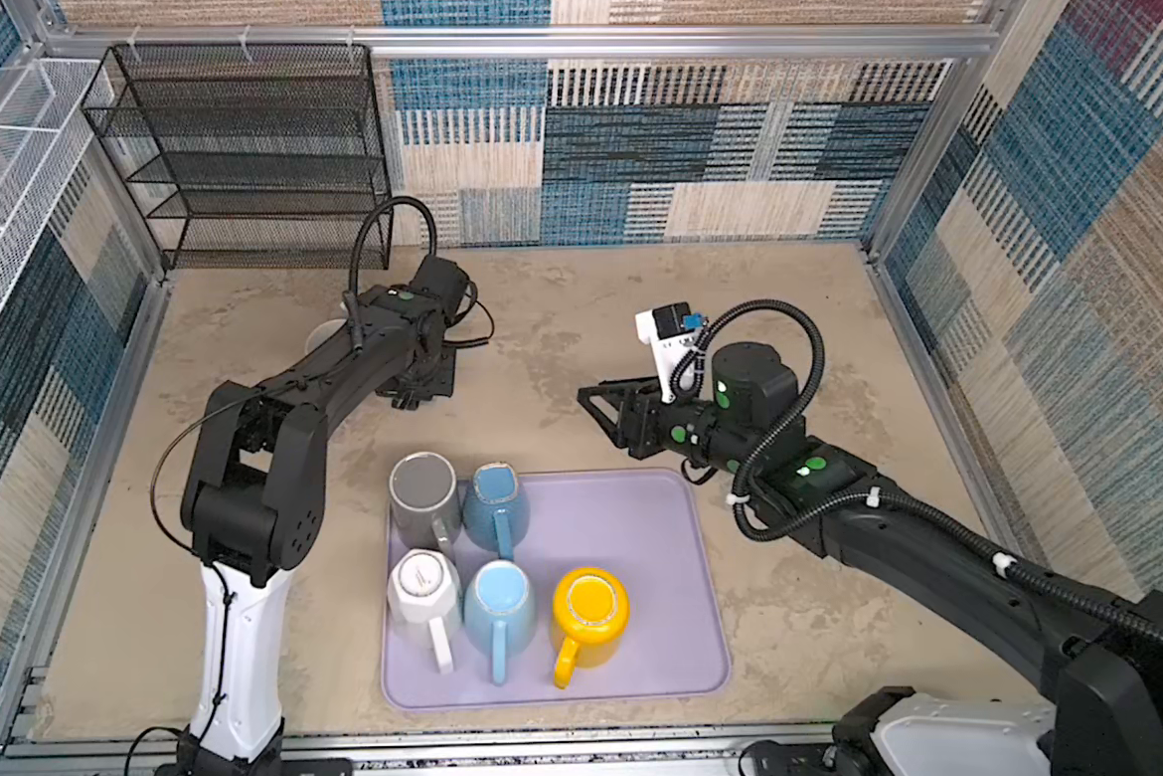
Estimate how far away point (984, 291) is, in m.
1.018
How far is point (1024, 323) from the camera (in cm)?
94.4
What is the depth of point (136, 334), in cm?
119.8
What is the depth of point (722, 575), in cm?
89.3
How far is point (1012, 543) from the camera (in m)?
0.968
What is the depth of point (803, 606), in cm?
87.0
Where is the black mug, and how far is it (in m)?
(456, 305), 0.847 m
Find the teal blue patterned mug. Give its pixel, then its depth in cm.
(495, 512), 84.8 cm
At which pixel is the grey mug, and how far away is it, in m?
(422, 488), 0.846 m
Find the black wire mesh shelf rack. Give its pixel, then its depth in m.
(236, 155), 1.122 m
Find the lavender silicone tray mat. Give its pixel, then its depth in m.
(613, 593), 0.783 m
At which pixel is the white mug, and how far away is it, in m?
(423, 597), 0.769 m
